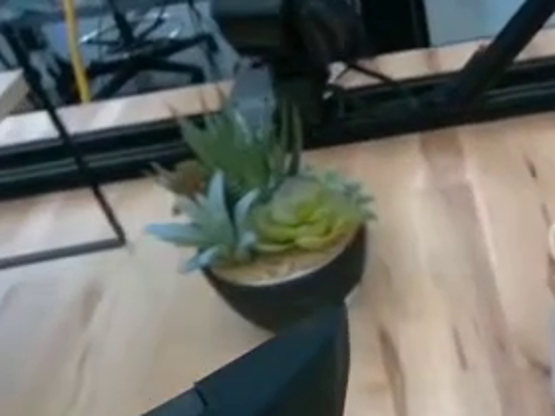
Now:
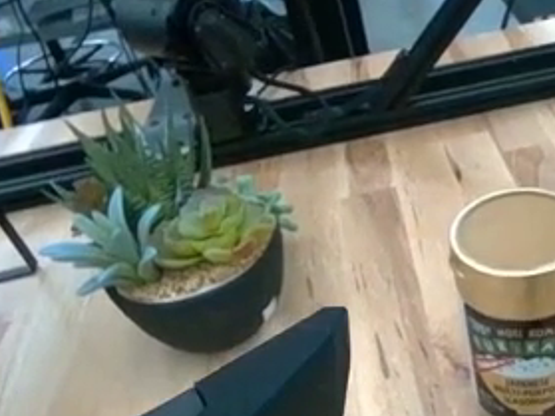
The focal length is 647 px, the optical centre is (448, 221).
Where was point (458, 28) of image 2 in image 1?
[540, 24]
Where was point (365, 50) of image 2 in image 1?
[428, 38]
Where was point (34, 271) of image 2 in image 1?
[123, 243]
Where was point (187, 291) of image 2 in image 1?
[280, 275]
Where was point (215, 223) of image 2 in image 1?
[308, 211]
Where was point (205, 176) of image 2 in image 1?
[295, 163]
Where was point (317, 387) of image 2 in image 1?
on the gripper
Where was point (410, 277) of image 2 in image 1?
[486, 273]
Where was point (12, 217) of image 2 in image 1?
[105, 189]
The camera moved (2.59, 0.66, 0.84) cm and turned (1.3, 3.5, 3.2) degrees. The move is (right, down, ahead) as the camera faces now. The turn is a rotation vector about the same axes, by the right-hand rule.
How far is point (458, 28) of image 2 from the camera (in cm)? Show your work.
Match in image 1: (540, 24)
Lens distortion: small
Corrected for the turn = (540, 24) rotated by (-1.3, -3.5, -3.2) degrees = (489, 37)
Disparity in x = 489 - 458 = 31 px
Pixels from centre = 489 - 448 = 41 px
Depth = (focal length · move right - pixels from centre · move ahead) / disparity = (647 · 2.59 - 41 · 0.84) / 31 = (1675.73 - 34.44) / 31 = 1641.29 / 31 = 52.9 cm
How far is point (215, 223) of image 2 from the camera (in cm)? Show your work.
Match in image 1: (308, 211)
Lens distortion: small
Corrected for the turn = (308, 211) rotated by (-1.3, -3.5, -3.2) degrees = (266, 235)
Disparity in x = 266 - 215 = 51 px
Pixels from centre = 266 - 448 = -182 px
Depth = (focal length · move right - pixels from centre · move ahead) / disparity = (647 · 2.59 - (-182) · 0.84) / 51 = (1675.73 - (-152.88)) / 51 = 1828.61 / 51 = 35.9 cm
